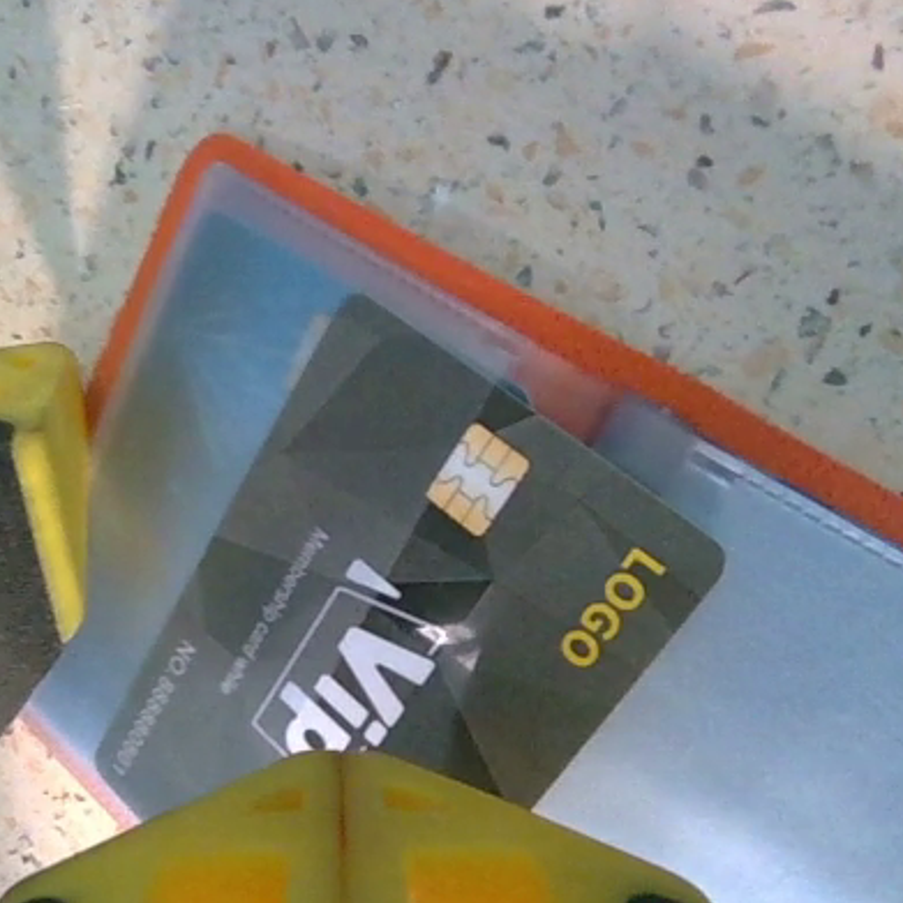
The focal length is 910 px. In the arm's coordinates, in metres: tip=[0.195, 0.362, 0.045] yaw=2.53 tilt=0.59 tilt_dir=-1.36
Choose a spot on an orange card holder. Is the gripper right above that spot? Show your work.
Orange card holder: at (354, 227)
Where the gripper would land: (422, 730)
Gap right in the image: about -0.013 m
Gap up in the image: about 0.064 m
Image right, in the arm's axes = (cos(yaw), sin(yaw)) = (cos(2.53), sin(2.53)) = (-0.819, 0.574)
Image up, in the arm's axes = (-sin(yaw), cos(yaw)) = (-0.574, -0.819)
Move = gap right * image right + gap up * image up = -0.013 * (-0.819, 0.574) + 0.064 * (-0.574, -0.819) = (-0.026, -0.060) m
New position = tip + move = (0.195, 0.362) + (-0.026, -0.060) = (0.169, 0.302) m
Distance to move = sqrt((-0.026)^2 + (-0.060)^2) = 0.065 m
Lined up (within 0.02 m)? 0.065 >= 0.02, so no
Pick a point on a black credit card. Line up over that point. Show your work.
Black credit card: at (513, 571)
Where the gripper would land: (422, 730)
Gap right in the image: about 0.011 m
Gap up in the image: about 0.021 m
Image right, in the arm's axes = (cos(yaw), sin(yaw)) = (cos(2.53), sin(2.53)) = (-0.819, 0.574)
Image up, in the arm's axes = (-sin(yaw), cos(yaw)) = (-0.574, -0.819)
Move = gap right * image right + gap up * image up = 0.011 * (-0.819, 0.574) + 0.021 * (-0.574, -0.819) = (-0.021, -0.011) m
New position = tip + move = (0.195, 0.362) + (-0.021, -0.011) = (0.174, 0.351) m
Distance to move = sqrt((-0.021)^2 + (-0.011)^2) = 0.024 m
Already lined up (within 0.02 m)? 0.024 >= 0.02, so no
